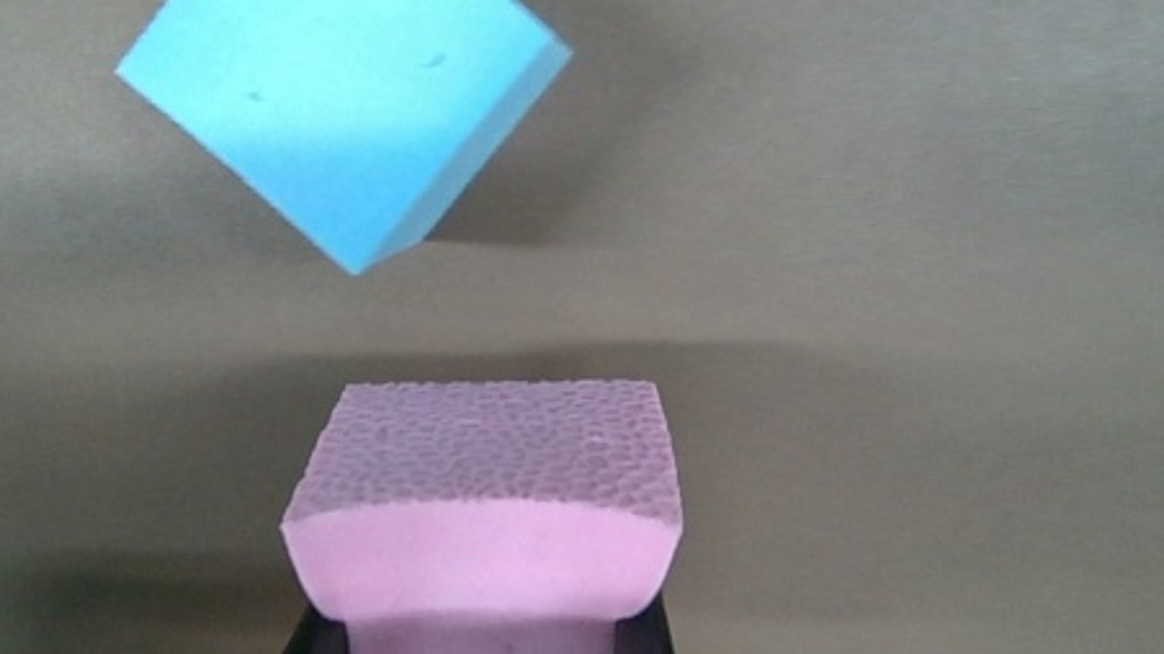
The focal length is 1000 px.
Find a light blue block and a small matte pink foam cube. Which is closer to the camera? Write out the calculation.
Light blue block: at (330, 47), depth ~ 18.6 cm
Small matte pink foam cube: at (521, 500), depth ~ 14.2 cm
Compare the depths: 14.2 < 18.6
Answer: small matte pink foam cube
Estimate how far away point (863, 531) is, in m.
0.250
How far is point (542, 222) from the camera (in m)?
0.246
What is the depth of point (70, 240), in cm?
25.7
